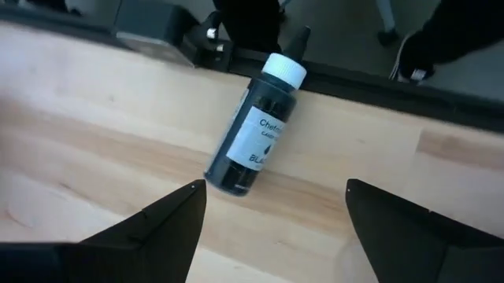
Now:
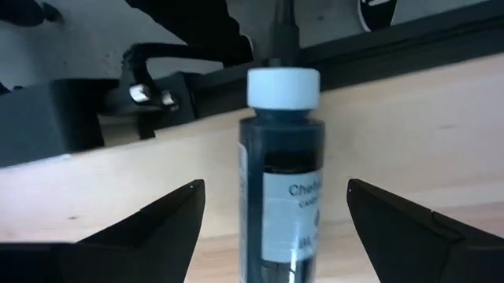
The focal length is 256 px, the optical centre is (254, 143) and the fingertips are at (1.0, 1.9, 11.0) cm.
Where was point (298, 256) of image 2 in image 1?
[246, 164]
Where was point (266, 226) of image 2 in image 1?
[238, 137]
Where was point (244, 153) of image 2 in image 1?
[247, 92]
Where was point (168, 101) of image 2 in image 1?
[220, 48]
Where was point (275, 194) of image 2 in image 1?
[252, 120]
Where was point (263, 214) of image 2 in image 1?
[240, 129]
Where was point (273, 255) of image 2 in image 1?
[233, 156]
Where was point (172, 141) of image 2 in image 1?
[206, 78]
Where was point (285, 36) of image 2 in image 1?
[298, 46]
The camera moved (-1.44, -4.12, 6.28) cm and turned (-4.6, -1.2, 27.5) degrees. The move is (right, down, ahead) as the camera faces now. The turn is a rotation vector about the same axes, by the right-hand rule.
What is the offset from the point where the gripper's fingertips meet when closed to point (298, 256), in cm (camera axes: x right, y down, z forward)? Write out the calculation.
In image 1: (246, 164)
Lens distortion: small
Without the rotation = (246, 164) rotated by (4.6, 1.2, -27.5) degrees = (257, 144)
Parallax in y = 144 − 256 = -112 px
Pixels from centre = 144 − 143 = 1 px
Depth = (focal length × move down − pixels from centre × move ahead) / parallax = (256 × (-4.12) − 1 × 6.28) / (-112) = (-1054.72 − 6.28) / (-112) = -1061 / (-112) = 9.5 cm
Right of the camera = (x − centre x) × depth / focal length = (298 − 254) × 9.5 / 256 = 1.6 cm
Down from the camera = (y − centre y) × depth / focal length = (256 − 143) × 9.5 / 256 = 4.2 cm
From the fingertips = (right, down, depth) − fingertips = (1.6, 4.2, 9.5) − (1.0, 1.9, 11.0) = (0.6, 2.3, -1.5) cm
Between the fingers? maybe
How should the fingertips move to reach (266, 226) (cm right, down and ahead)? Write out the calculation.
In image 1: (238, 137)
Lens distortion: small
Without the rotation = (238, 137) rotated by (4.6, 1.2, -27.5) degrees = (237, 124)
Parallax in y = 124 − 226 = -102 px
Pixels from centre = 124 − 143 = -19 px
Depth = (focal length × move down − pixels from centre × move ahead) / parallax = (256 × (-4.12) − (-19) × 6.28) / (-102) = (-1054.72 − (-119.32)) / (-102) = -935.4 / (-102) = 9.2 cm
Right of the camera = (x − centre x) × depth / focal length = (266 − 254) × 9.2 / 256 = 0.4 cm
Down from the camera = (y − centre y) × depth / focal length = (226 − 143) × 9.2 / 256 = 3.0 cm
From the fingertips = (right, down, depth) − fingertips = (0.4, 3.0, 9.2) − (1.0, 1.9, 11.0) = (-0.6, 1.1, -1.8) cm
Between the fingers? yes
